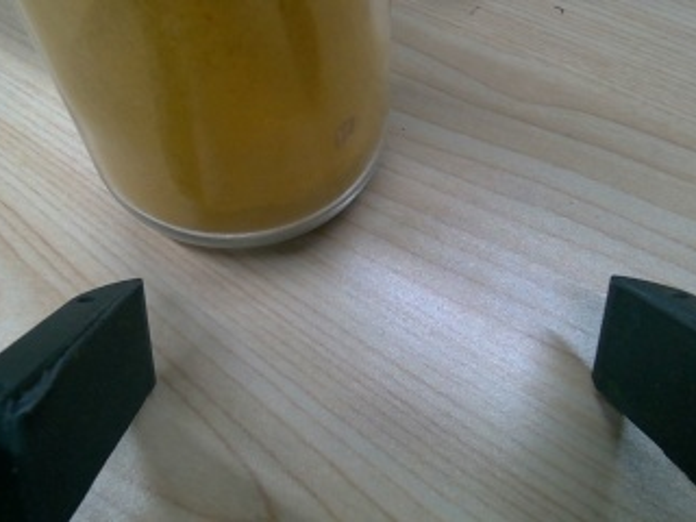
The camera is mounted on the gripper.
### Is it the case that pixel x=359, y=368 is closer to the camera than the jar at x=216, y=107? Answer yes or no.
no

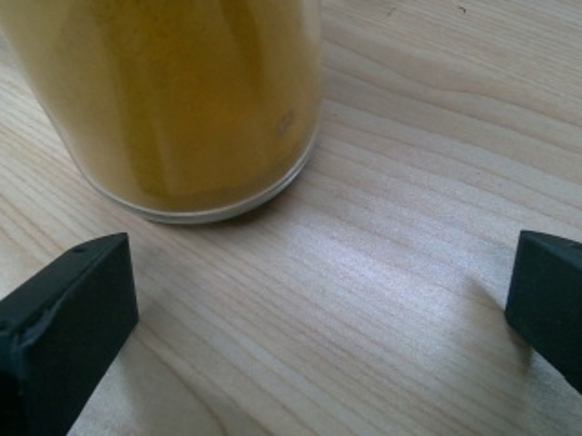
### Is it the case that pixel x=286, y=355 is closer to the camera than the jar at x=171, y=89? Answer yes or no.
no

